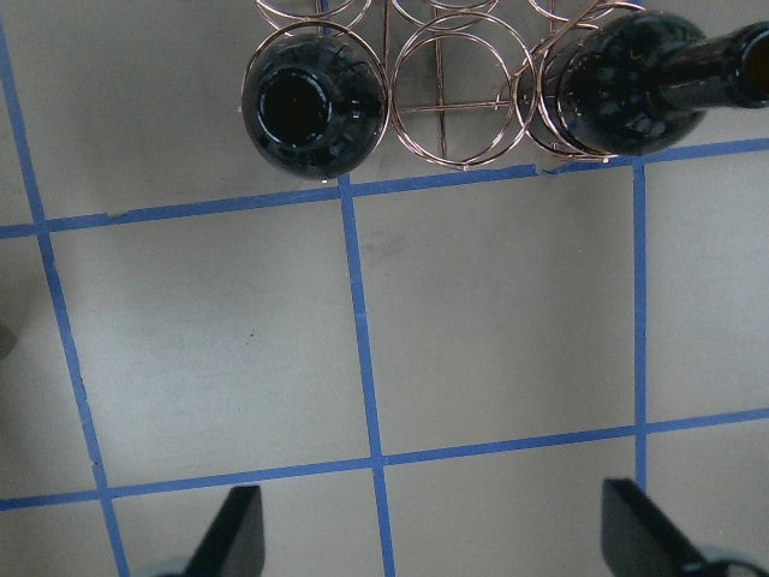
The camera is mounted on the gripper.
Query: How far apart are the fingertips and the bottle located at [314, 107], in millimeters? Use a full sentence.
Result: The gap between the jaw tips and the bottle located at [314, 107] is about 128 millimeters.
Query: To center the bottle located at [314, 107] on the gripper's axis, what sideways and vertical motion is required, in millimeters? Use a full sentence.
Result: To center the bottle located at [314, 107] on the tool axis, the gripper moves 37 millimeters left and 117 millimeters up.
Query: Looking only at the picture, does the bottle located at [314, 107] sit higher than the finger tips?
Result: Yes.
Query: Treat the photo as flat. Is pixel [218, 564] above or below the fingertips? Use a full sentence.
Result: Pixel [218, 564] appears below the fingertips in the photo.
